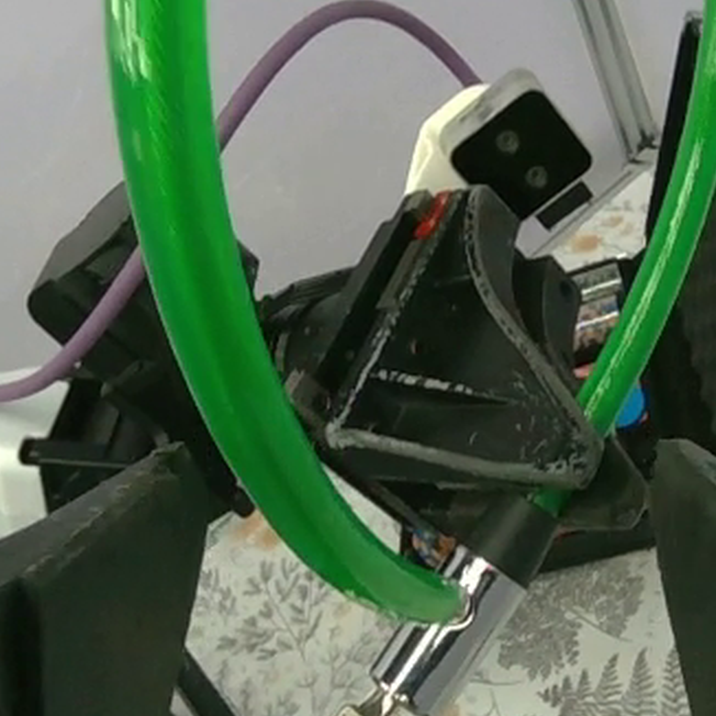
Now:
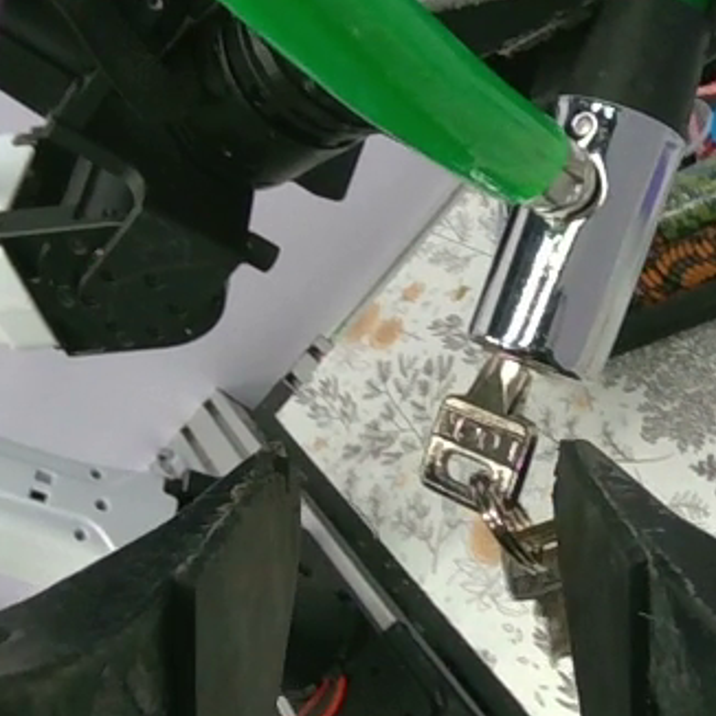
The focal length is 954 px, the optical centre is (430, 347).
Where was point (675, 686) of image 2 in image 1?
on the gripper
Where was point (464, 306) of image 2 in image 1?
hidden
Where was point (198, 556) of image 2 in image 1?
on the gripper
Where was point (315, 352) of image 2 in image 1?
hidden
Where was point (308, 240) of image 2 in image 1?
hidden
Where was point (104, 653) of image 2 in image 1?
on the gripper
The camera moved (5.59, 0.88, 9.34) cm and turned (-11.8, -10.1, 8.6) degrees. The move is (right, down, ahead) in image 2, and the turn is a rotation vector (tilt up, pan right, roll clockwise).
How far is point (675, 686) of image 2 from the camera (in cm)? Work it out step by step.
Same point in image 1: it moves with the camera, so can't triangulate
Depth by eye ≈ 7.4 cm
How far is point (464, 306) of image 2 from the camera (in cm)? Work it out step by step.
Same point in image 1: hidden, so can't triangulate
Depth by eye ≈ 68.1 cm
